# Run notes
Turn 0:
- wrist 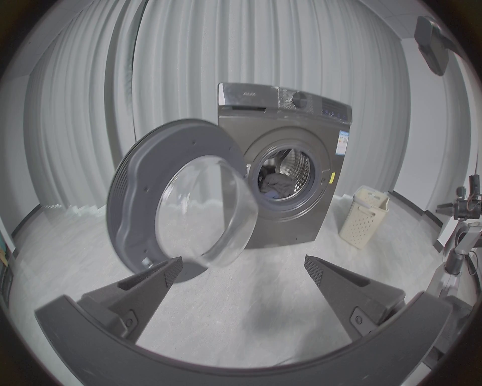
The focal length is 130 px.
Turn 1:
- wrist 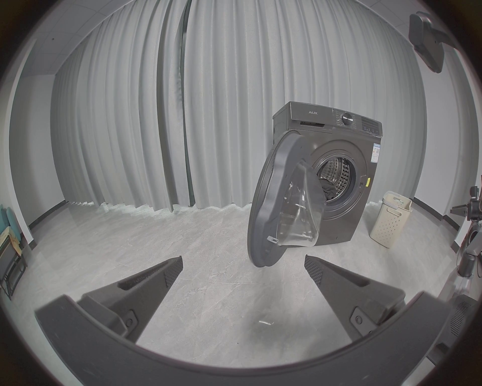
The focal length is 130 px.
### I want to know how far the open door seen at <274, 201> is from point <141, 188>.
As the crow flies, the open door seen at <274, 201> to point <141, 188> is 1332 millimeters.

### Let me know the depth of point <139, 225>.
Looking through the camera, point <139, 225> is about 1014 millimeters away.

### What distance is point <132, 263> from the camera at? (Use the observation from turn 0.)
The camera sees point <132, 263> at a depth of 178 millimeters.

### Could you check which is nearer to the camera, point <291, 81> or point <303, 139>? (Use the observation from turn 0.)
In the comparison between point <291, 81> and point <303, 139>, the closer to the camera is point <303, 139>.

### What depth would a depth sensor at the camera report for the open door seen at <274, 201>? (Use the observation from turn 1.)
Seen from the camera, the open door seen at <274, 201> lies at a depth of 259 millimeters.

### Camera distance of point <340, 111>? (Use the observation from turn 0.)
Seen from the camera, point <340, 111> lies at a depth of 409 millimeters.

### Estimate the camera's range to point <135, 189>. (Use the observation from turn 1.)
The camera sees point <135, 189> at a depth of 1089 millimeters.

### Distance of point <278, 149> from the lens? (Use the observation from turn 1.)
The camera is separated from point <278, 149> by 267 millimeters.

